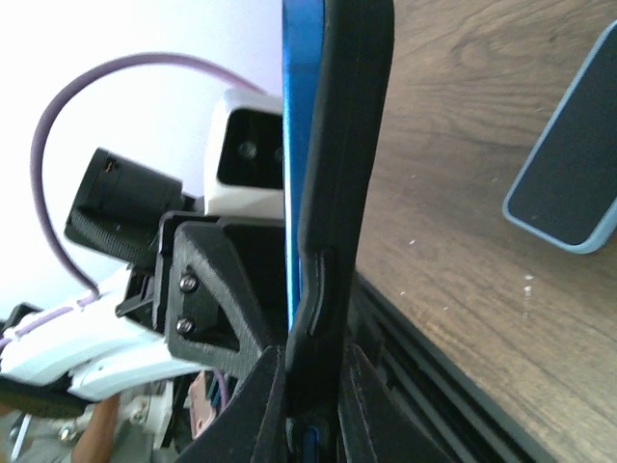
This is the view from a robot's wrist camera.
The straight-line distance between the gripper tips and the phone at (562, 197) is 24 centimetres.
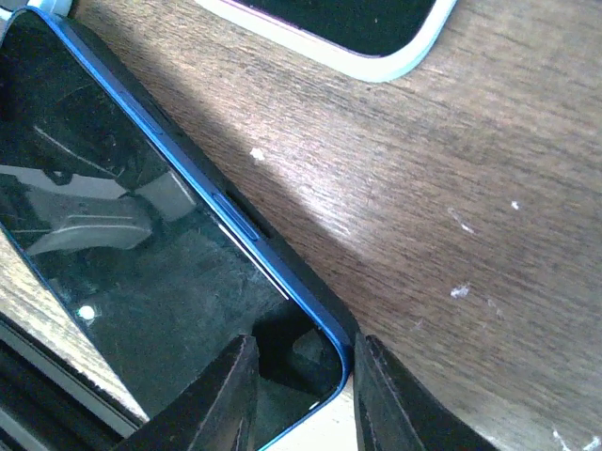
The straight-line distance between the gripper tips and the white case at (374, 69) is 7 centimetres.
